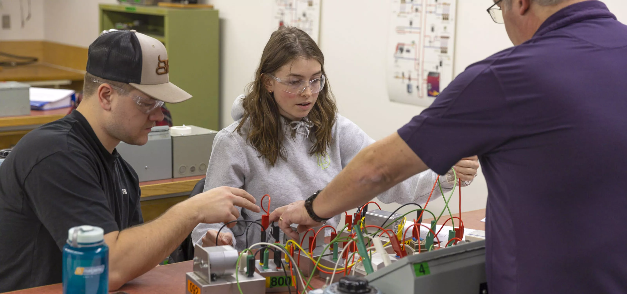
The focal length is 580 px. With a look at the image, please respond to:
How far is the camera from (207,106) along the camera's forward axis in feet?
14.8

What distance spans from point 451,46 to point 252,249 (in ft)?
6.31

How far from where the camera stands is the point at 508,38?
266cm

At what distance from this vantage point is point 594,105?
0.99 metres

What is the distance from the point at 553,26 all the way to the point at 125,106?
3.51 ft

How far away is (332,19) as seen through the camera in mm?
3639

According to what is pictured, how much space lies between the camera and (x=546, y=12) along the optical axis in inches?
43.4

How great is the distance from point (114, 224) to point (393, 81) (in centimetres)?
213

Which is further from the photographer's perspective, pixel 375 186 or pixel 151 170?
pixel 151 170

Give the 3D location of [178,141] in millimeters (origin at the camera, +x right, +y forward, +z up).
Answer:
(-663, 2859, 29)

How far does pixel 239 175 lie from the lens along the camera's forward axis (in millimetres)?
2041

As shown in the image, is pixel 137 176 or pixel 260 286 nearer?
pixel 260 286

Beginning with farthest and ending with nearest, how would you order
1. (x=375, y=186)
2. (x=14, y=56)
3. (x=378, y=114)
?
1. (x=14, y=56)
2. (x=378, y=114)
3. (x=375, y=186)

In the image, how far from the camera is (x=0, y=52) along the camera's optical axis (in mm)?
6090

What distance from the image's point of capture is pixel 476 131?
1030 mm

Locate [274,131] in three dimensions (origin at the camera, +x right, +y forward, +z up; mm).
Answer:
(-139, 2076, 54)

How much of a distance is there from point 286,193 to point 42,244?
2.74 feet

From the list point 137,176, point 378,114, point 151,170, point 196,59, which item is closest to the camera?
point 137,176

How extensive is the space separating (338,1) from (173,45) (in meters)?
1.35

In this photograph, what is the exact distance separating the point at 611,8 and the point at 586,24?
153cm

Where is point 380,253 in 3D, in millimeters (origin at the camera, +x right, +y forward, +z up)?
(137, 1187, -218)

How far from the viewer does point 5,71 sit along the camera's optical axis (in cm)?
555

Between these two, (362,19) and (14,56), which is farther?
(14,56)
